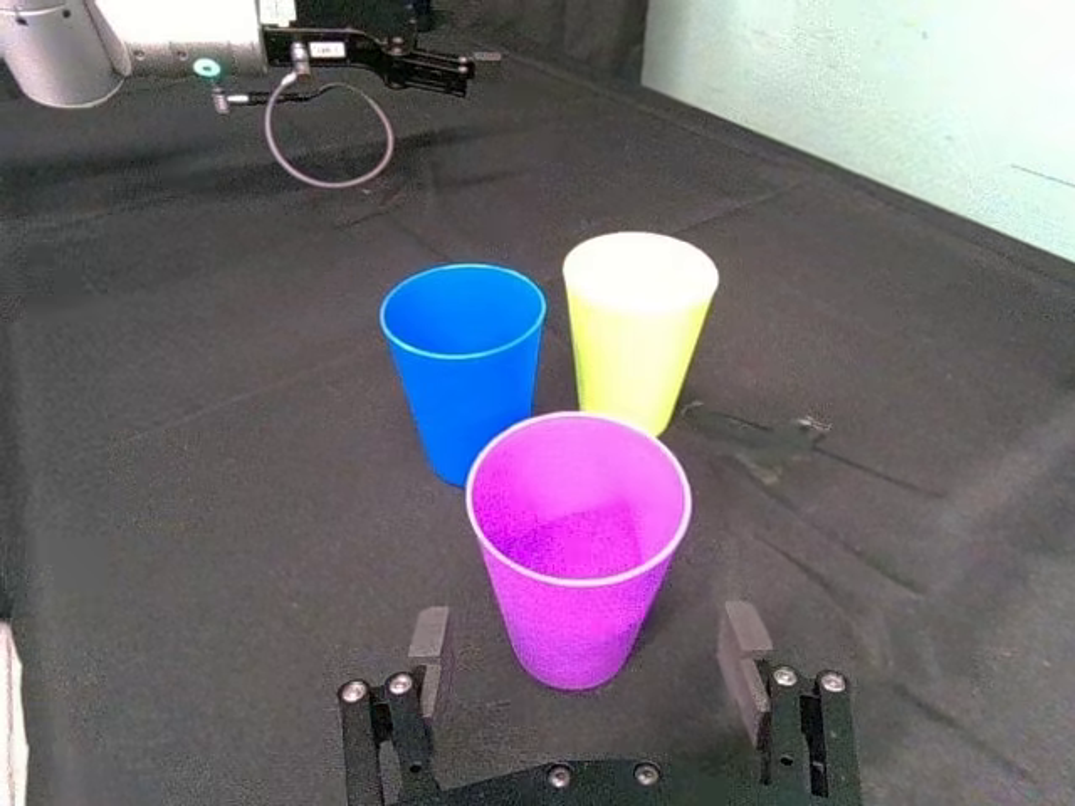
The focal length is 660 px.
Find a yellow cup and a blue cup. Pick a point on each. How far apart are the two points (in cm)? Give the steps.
Yellow cup: at (632, 306), depth ≈ 25.2 cm
Blue cup: at (461, 326), depth ≈ 29.4 cm
Offset in the image plane ≈ 7.0 cm
Depth offset = 29.4 - 25.2 = 4.2 cm
Distance = sqrt(offset in the image plane^2 + depth offset^2) = sqrt(7.0^2 + 4.2^2) = 8.2 cm
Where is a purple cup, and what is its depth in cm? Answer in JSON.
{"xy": [576, 496], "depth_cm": 23.5}
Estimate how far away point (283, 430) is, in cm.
32.4
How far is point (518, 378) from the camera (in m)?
0.26
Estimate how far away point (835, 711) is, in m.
0.14
